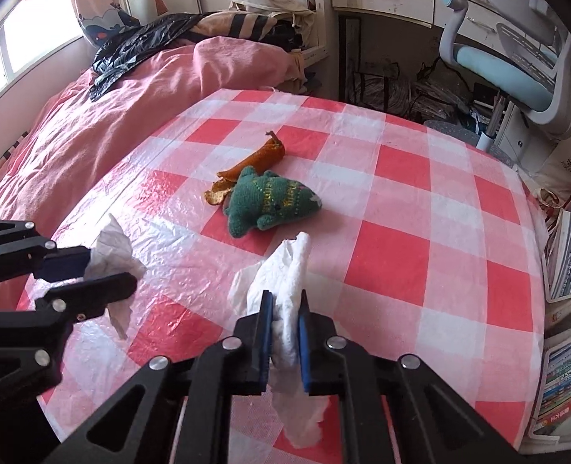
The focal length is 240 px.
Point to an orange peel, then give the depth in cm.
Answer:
(261, 158), 20.6 cm

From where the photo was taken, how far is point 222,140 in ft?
0.835

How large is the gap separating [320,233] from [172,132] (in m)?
0.255

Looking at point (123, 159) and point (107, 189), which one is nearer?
point (107, 189)

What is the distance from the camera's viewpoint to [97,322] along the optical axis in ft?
0.438

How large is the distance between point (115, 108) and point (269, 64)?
0.340 metres

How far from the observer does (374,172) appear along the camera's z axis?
203 millimetres

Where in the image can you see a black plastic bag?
(138, 39)

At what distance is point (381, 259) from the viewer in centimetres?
15.2

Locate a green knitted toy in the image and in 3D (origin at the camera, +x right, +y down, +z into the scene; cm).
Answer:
[271,205], at (-0.9, -1.8, 15.9)

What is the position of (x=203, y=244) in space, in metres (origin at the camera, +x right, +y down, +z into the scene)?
(-0.062, 0.009, 0.171)

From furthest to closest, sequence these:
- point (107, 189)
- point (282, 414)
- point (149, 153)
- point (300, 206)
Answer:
1. point (149, 153)
2. point (107, 189)
3. point (300, 206)
4. point (282, 414)

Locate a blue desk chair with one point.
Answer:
(514, 70)

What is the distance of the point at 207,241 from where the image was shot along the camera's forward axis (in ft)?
0.565

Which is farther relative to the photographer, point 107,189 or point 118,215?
point 107,189

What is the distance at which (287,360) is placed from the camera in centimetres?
9.0

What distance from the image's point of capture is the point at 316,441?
8.8 cm

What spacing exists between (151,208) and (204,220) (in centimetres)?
6.6

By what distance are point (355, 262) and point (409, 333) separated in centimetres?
5.9

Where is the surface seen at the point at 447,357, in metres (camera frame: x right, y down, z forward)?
(0.100, 0.076, 0.105)

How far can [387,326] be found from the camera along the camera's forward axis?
0.125 m

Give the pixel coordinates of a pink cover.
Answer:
[104,124]
